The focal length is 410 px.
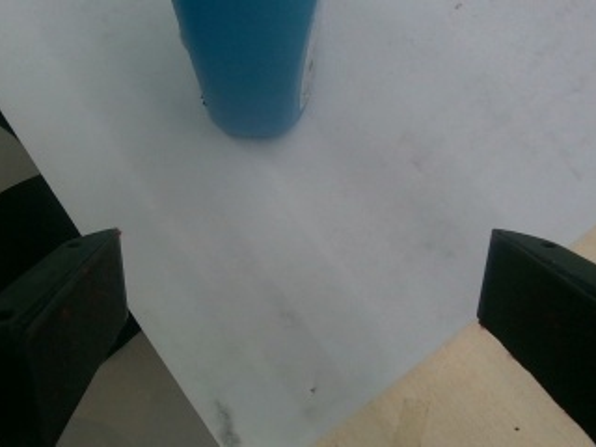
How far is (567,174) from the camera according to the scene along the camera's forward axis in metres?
0.21

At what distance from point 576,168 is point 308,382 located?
169 mm

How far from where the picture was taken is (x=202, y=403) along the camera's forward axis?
0.20 metres

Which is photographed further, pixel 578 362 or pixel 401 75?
pixel 401 75

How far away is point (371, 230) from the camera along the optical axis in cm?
20.9

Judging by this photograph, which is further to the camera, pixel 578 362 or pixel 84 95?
pixel 84 95

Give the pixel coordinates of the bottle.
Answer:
(252, 64)

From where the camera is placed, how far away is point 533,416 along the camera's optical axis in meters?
0.20

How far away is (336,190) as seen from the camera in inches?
8.33

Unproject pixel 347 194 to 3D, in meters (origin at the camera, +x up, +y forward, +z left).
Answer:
(0.015, 0.211, -0.025)

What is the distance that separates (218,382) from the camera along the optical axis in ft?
0.67

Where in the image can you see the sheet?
[429,140]

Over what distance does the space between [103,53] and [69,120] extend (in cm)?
4.3

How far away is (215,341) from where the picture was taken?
20.6cm

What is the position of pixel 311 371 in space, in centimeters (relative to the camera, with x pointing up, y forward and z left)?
(-7.4, 20.3, -0.7)

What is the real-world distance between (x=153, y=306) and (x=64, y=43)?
16.1 centimetres

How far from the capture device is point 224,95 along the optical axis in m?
0.17

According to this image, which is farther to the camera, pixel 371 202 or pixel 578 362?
pixel 371 202

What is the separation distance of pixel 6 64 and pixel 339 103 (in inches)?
7.71
